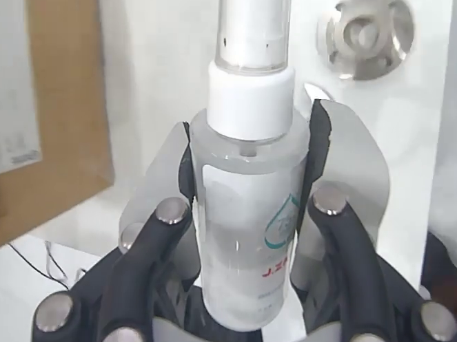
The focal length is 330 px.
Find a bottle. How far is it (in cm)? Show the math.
Pixel: (249, 142)
Endpoints: (190, 145), (308, 145)
Apparent span = 308 - 190 = 118 px
True span ≈ 3.5 cm
Depth = focal length × true span / apparent span = 330 × 3.5 / 118 = 9.8 cm
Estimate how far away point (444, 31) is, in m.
0.183
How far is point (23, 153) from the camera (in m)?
0.230
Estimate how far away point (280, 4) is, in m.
0.078
